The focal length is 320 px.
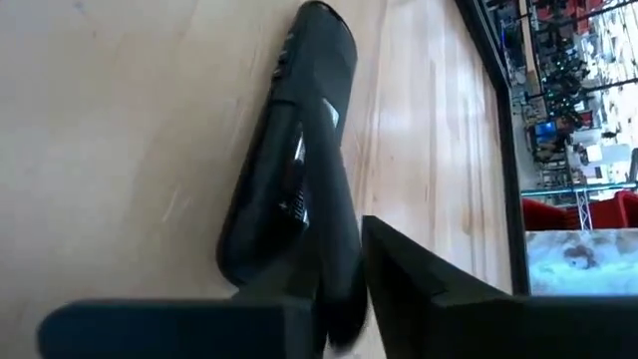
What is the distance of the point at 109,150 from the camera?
8.9 centimetres

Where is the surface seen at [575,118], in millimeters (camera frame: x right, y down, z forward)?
(2639, -628, 3261)

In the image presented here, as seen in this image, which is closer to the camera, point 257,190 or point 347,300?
point 347,300

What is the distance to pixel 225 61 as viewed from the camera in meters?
0.12

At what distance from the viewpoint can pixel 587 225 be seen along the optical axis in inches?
56.71

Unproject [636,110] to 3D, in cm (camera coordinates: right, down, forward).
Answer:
(301.6, -65.6, 302.9)

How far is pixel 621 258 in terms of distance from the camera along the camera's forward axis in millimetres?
1235

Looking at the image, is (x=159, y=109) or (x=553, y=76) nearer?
(x=159, y=109)

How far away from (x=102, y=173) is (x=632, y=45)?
4.36 m

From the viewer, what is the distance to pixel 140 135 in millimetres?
96

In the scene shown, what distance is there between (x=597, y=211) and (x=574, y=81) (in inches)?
96.40

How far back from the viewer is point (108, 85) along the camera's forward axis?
3.56 inches

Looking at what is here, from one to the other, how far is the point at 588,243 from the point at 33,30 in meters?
1.68

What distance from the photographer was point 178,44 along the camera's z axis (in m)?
0.11

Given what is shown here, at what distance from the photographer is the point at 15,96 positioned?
75mm

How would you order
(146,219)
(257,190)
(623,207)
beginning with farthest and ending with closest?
1. (623,207)
2. (257,190)
3. (146,219)

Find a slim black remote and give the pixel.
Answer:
(298, 130)

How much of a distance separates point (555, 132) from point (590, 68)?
659mm
